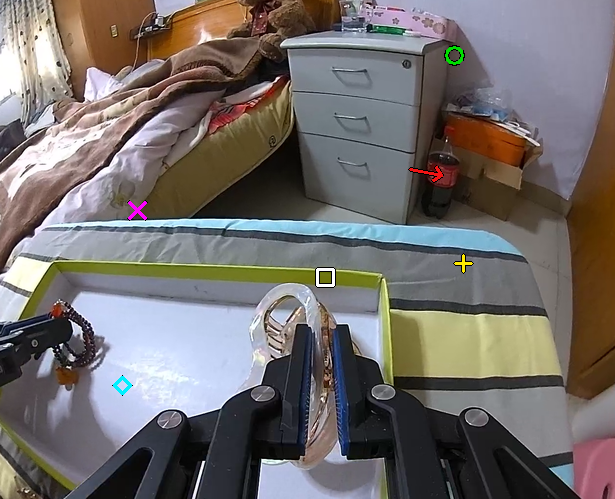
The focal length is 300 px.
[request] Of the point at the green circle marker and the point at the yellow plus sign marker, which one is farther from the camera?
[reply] The point at the green circle marker.
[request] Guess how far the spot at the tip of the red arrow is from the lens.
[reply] 84.7 centimetres.
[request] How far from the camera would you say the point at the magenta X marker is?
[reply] 57.6 centimetres.
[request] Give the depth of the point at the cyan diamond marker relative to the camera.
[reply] 15.4 centimetres.
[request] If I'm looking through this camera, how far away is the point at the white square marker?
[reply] 16.7 centimetres.
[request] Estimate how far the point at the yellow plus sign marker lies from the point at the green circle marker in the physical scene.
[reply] 105.8 centimetres.
